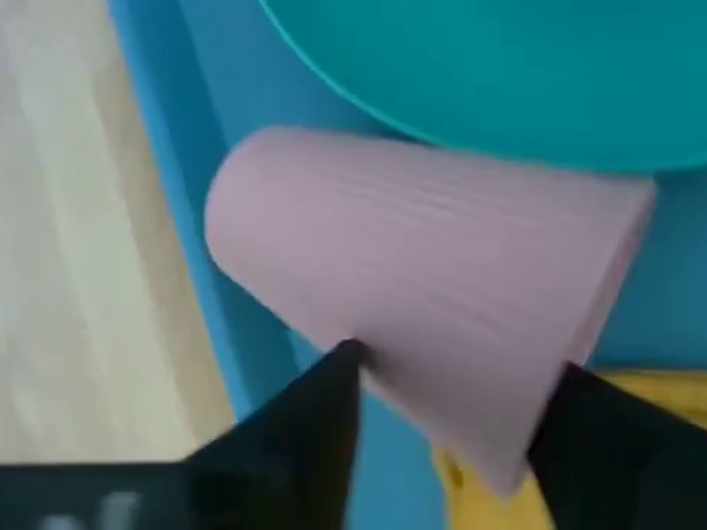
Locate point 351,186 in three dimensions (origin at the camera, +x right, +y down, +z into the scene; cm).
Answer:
(0.0, -1.9, 11.4)

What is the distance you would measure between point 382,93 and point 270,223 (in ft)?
0.148

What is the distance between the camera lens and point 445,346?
0.286 ft

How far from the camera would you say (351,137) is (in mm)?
136

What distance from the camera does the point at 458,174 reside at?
10.4cm

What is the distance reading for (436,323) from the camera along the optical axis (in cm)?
8.9

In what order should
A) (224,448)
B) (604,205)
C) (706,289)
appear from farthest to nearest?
(706,289), (604,205), (224,448)

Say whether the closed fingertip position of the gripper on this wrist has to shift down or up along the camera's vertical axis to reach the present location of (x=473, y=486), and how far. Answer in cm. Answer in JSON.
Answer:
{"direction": "down", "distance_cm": 5.2}

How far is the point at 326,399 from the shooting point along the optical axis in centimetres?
7.5

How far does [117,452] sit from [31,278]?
93mm

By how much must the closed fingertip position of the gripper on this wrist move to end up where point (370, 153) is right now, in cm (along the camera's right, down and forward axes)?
(-1.3, -4.8, 1.3)

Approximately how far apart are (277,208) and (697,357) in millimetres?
125

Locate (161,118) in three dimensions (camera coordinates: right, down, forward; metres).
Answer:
(-0.070, -0.054, 0.180)

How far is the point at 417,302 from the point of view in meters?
0.092

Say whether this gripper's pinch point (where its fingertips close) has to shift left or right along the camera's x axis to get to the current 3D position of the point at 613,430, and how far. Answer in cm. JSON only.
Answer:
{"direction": "right", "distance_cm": 1.8}

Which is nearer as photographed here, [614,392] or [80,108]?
[614,392]

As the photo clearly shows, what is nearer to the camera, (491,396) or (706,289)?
(491,396)

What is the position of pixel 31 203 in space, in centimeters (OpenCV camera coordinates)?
(-15.2, -2.9, 23.4)

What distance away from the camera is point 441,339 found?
88 millimetres

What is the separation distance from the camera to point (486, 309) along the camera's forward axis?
0.274ft

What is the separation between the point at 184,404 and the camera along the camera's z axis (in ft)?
0.672

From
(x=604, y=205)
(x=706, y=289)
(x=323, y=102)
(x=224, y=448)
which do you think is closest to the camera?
(x=224, y=448)

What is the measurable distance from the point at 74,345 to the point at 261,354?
109 mm

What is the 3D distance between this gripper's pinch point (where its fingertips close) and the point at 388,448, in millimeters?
75

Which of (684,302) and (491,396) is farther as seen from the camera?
(684,302)

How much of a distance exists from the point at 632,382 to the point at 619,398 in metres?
0.071
